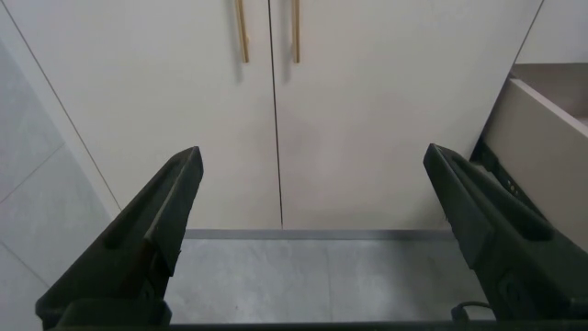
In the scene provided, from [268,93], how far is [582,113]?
72.6cm

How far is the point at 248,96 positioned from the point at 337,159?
22.8 centimetres

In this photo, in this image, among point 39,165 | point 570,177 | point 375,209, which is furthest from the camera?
point 375,209

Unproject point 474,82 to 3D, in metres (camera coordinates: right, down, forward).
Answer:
(0.321, -0.162, 0.522)

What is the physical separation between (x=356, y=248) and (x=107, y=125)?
2.254 feet

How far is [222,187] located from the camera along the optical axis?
68.6 cm

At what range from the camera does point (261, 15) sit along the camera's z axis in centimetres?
45.5

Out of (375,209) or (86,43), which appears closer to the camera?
(86,43)

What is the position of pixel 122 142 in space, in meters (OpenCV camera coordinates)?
(-0.349, -0.064, 0.602)

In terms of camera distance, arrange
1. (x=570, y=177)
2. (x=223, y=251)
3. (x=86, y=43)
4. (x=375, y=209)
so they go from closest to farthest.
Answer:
(x=570, y=177)
(x=86, y=43)
(x=375, y=209)
(x=223, y=251)

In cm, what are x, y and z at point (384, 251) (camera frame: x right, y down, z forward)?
(25.8, 22.3, 84.9)

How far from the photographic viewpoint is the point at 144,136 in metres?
0.595

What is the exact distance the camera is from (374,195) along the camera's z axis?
704 mm

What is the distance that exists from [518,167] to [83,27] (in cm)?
75.8

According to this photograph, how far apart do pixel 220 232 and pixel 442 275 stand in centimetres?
62.3

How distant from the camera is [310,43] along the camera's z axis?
0.482 m

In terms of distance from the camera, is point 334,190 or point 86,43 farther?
point 334,190

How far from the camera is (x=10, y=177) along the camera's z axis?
0.498m

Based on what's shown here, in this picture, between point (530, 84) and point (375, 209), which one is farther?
point (375, 209)

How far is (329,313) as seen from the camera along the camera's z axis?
72.2cm

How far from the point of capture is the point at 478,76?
1.690ft

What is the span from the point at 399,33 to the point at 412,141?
219 mm

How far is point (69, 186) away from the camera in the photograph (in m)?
0.618
